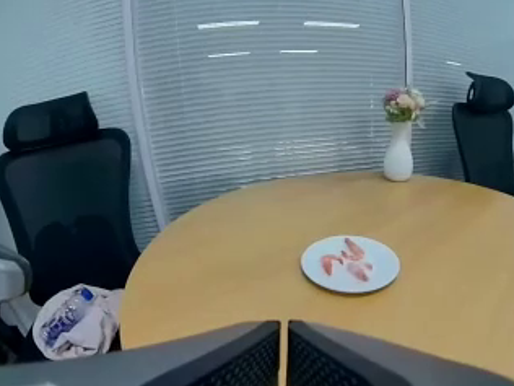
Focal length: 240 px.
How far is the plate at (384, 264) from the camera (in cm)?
37.2
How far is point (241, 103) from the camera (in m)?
0.874
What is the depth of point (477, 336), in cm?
21.6
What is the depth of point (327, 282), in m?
0.335
